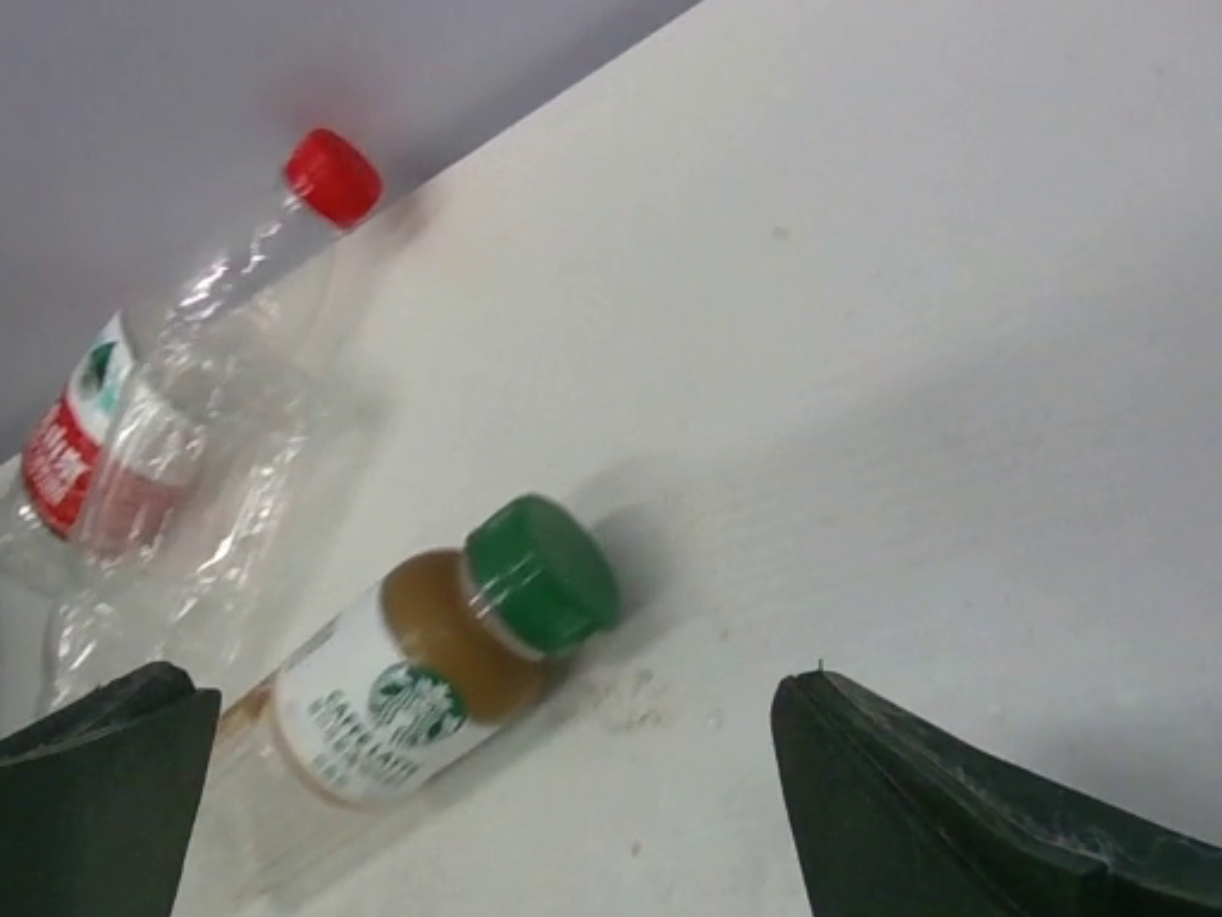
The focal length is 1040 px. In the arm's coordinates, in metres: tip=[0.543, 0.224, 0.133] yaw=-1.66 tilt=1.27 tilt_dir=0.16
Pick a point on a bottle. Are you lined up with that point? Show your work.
Bottle: at (423, 669)
Where the gripper would land if it went straight down: (825, 763)
Gap right in the image ≈ -0.082 m
Gap up in the image ≈ 0.025 m
Image right, in the arm's axes = (cos(yaw), sin(yaw)) = (cos(-1.66), sin(-1.66)) = (-0.089, -0.996)
Image up, in the arm's axes = (-sin(yaw), cos(yaw)) = (0.996, -0.089)
Move = gap right * image right + gap up * image up = -0.082 * (-0.089, -0.996) + 0.025 * (0.996, -0.089) = (0.032, 0.079) m
Target = tip + move = (0.543, 0.224) + (0.032, 0.079) = (0.575, 0.303) m
Distance to move = sqrt(0.032^2 + 0.079^2) = 0.085 m
Lined up (within 0.02 m)? 0.085 >= 0.02, so no
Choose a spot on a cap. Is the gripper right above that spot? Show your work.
Cap: at (542, 574)
Where the gripper would land if it went straight down: (825, 763)
Gap right in the image ≈ -0.049 m
Gap up in the image ≈ 0.045 m
Image right, in the arm's axes = (cos(yaw), sin(yaw)) = (cos(-1.66), sin(-1.66)) = (-0.089, -0.996)
Image up, in the arm's axes = (-sin(yaw), cos(yaw)) = (0.996, -0.089)
Move = gap right * image right + gap up * image up = -0.049 * (-0.089, -0.996) + 0.045 * (0.996, -0.089) = (0.049, 0.045) m
Target = tip + move = (0.543, 0.224) + (0.049, 0.045) = (0.592, 0.269) m
Distance to move = sqrt(0.049^2 + 0.045^2) = 0.067 m
Lined up (within 0.02 m)? 0.067 >= 0.02, so no
